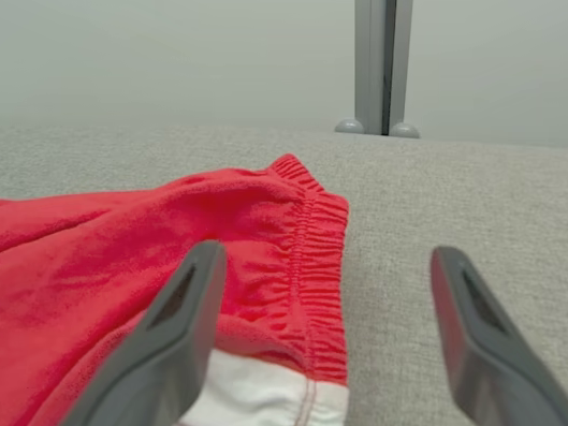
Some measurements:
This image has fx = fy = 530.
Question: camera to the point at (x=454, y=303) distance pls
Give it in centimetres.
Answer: 8.9

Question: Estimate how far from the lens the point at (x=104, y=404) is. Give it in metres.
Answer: 0.071

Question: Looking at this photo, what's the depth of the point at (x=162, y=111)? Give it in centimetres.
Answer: 77.2

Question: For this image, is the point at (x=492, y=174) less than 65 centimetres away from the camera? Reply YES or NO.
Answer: YES

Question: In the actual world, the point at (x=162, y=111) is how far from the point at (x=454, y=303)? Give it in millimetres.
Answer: 729

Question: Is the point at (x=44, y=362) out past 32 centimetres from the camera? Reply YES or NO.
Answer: NO

